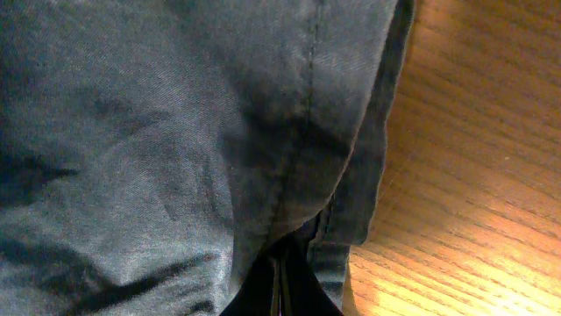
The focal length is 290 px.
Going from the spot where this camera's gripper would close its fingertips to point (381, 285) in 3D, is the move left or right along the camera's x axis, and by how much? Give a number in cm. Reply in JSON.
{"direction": "right", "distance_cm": 3.6}

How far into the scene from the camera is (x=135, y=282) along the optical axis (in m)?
0.109

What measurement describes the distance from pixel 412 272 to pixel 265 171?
0.194 ft

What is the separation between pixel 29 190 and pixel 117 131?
1.68 inches

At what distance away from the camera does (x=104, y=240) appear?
3.99 inches

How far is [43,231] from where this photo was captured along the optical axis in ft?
0.336

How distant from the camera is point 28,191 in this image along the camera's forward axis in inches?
3.79

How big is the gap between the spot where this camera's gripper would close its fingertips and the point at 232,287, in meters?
0.022

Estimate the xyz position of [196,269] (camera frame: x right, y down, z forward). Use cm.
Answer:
(-3.0, 4.1, 10.3)

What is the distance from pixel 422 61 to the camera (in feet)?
0.227

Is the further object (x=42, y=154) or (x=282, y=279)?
(x=42, y=154)

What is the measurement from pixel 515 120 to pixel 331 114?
4.6cm

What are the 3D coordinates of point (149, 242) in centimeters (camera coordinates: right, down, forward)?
(-4.5, 3.0, 9.9)

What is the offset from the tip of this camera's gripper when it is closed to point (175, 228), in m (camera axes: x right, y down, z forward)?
(-0.034, -0.011, 0.001)

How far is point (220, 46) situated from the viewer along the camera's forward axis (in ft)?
0.236

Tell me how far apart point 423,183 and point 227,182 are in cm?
5.8

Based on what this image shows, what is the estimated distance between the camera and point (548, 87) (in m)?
0.068

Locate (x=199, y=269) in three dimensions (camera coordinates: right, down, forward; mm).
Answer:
(-29, 41, 103)

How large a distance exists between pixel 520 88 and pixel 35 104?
131 millimetres

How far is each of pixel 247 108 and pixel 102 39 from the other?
0.042 m

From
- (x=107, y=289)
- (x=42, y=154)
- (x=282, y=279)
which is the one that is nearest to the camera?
(x=282, y=279)

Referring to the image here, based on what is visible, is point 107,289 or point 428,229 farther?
point 107,289

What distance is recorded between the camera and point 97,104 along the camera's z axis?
82 millimetres

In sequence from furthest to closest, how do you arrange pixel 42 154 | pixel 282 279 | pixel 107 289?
1. pixel 107 289
2. pixel 42 154
3. pixel 282 279

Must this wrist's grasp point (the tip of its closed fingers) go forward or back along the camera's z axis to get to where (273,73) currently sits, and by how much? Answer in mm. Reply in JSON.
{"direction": "back", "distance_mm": 22}

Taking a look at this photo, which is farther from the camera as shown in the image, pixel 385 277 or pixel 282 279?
pixel 385 277

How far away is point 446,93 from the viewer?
7.1cm
